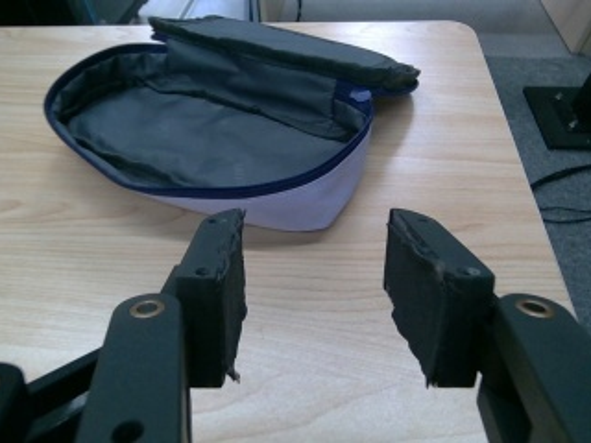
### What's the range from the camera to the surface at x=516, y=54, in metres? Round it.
Close to 1.59 metres.

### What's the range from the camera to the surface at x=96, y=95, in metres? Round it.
Close to 0.31 metres.

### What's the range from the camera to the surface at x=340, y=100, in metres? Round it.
Close to 0.27 metres.

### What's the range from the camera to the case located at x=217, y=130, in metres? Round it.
Close to 0.29 metres.

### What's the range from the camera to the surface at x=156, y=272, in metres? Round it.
Close to 0.23 metres.

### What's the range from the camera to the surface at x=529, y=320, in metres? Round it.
Close to 0.07 metres.

